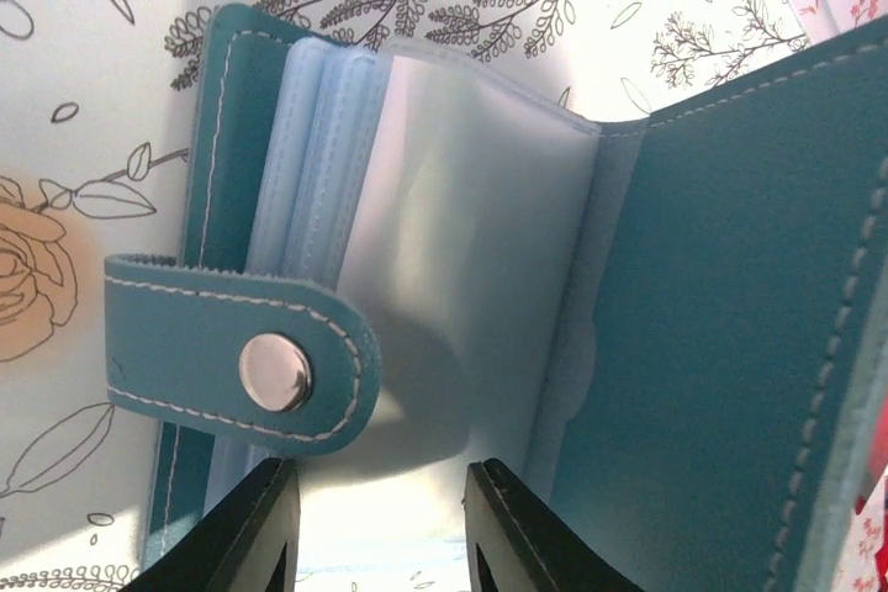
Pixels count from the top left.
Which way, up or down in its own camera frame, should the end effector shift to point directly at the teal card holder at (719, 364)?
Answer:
Up
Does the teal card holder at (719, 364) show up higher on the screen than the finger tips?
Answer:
Yes
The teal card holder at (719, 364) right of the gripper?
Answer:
Yes
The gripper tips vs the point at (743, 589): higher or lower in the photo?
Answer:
Higher
